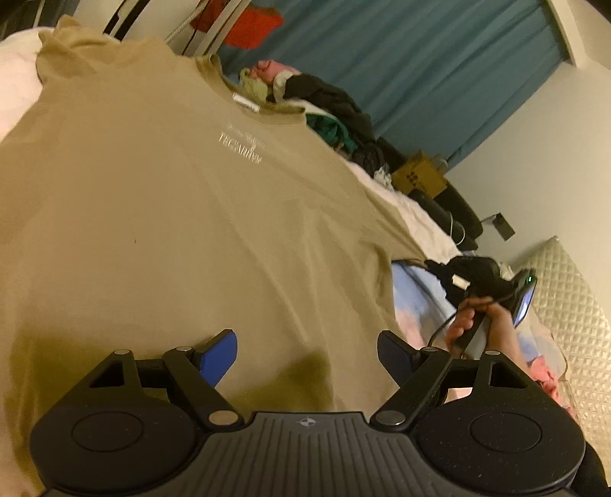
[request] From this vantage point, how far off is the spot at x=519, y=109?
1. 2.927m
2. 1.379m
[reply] 2.
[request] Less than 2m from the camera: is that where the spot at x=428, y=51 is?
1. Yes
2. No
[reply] 1.
